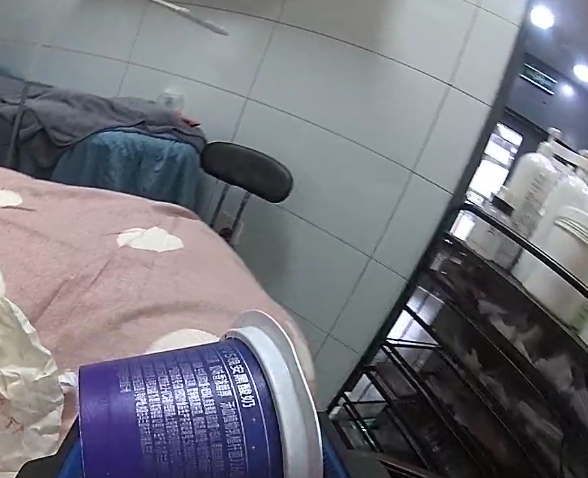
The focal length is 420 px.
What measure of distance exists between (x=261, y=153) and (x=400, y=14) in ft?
2.182

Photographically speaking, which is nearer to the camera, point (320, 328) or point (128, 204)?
point (128, 204)

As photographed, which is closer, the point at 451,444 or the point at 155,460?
the point at 155,460

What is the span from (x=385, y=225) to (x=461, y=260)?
0.598m

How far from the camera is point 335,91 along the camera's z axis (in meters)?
1.274

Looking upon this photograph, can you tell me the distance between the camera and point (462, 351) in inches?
24.61

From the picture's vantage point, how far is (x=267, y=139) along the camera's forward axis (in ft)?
4.514

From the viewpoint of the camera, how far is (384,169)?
1251 mm

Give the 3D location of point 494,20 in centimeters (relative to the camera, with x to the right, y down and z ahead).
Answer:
(63.8, -68.3, 105.1)

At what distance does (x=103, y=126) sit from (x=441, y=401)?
3.049 ft

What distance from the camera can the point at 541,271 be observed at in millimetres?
567

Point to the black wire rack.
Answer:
(536, 369)

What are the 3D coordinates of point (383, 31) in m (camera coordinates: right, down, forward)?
(0.307, -0.655, 1.189)

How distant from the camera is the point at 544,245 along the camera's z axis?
0.596m

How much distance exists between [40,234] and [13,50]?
2.256 m

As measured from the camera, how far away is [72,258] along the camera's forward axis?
32.7 cm

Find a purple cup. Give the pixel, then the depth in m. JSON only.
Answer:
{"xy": [188, 451], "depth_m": 0.090}

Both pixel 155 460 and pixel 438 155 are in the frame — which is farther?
pixel 438 155

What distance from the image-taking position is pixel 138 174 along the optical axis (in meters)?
1.045
